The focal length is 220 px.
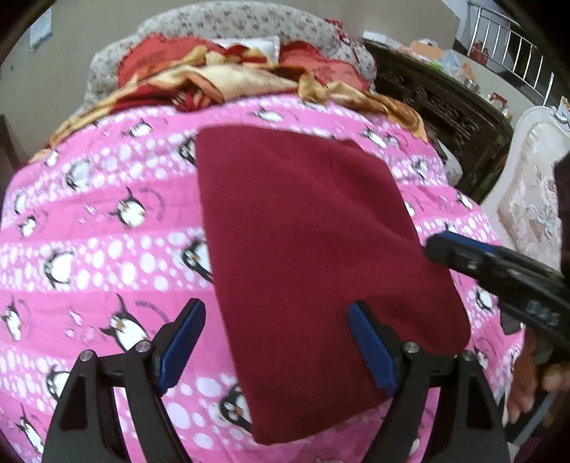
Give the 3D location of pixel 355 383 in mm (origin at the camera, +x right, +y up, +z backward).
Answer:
(42, -74, -93)

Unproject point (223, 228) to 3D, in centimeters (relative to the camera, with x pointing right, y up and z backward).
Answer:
(-3.3, 1.0, -13.4)

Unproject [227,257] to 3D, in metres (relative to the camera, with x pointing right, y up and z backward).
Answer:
(-0.028, -0.008, -0.126)

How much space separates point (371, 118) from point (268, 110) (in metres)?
0.360

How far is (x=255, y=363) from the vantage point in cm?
10.2

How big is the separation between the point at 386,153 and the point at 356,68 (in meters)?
0.742

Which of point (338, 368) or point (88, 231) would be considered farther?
point (88, 231)

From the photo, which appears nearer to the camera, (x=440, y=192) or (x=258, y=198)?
(x=258, y=198)

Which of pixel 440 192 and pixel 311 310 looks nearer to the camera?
pixel 311 310

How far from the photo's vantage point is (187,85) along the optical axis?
10.75 inches

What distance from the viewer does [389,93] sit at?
2.940ft

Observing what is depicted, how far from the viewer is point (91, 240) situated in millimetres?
183

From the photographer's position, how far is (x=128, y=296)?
16.2cm

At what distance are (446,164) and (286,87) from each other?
23.83 inches

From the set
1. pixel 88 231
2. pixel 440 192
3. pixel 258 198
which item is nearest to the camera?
pixel 258 198

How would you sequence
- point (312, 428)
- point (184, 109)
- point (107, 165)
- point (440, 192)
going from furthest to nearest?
point (440, 192)
point (184, 109)
point (107, 165)
point (312, 428)

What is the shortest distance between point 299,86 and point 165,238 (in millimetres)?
386

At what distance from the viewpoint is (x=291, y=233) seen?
12.8cm

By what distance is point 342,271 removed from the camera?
12.2 centimetres

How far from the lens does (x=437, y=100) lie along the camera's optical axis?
2.167 ft

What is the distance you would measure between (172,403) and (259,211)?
0.160 m

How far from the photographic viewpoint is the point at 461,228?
0.970ft

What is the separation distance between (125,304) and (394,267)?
0.218m
